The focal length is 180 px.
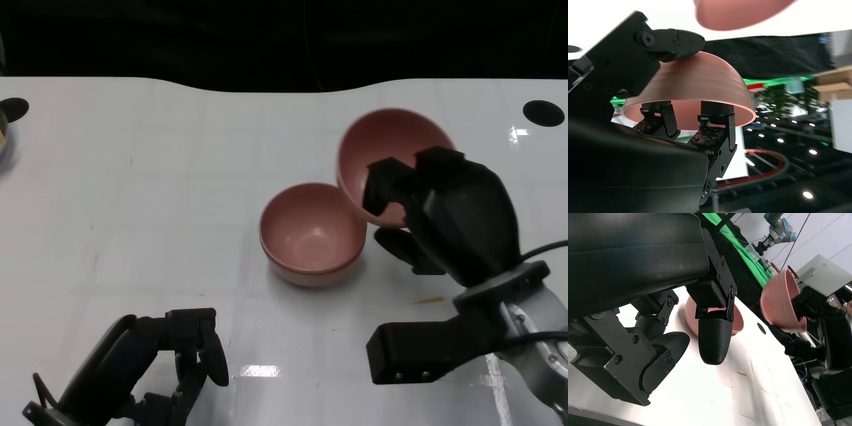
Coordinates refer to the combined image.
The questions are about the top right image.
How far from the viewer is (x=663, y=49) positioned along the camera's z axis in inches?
3.58

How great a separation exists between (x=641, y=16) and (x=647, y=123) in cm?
6.9

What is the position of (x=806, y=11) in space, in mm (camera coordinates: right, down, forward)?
(226, -228, 409)

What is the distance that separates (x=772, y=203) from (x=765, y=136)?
2.187 metres

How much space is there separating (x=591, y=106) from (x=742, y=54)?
79.8cm

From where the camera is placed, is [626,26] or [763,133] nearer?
[626,26]

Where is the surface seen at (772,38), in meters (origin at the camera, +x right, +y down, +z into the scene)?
(0.272, -0.308, 0.776)

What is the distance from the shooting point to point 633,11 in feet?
0.923

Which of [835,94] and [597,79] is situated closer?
[597,79]

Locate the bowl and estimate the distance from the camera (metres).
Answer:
[693,90], 0.117 metres

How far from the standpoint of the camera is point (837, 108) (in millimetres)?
2122

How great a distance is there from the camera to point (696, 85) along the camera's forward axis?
0.118m

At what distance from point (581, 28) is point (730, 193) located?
4.322 m

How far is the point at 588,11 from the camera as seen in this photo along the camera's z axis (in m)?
0.261

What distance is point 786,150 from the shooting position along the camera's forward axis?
4852 mm

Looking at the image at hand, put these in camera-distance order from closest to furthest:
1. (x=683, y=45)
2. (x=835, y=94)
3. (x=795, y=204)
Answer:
(x=683, y=45)
(x=835, y=94)
(x=795, y=204)

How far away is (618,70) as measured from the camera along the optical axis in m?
0.073
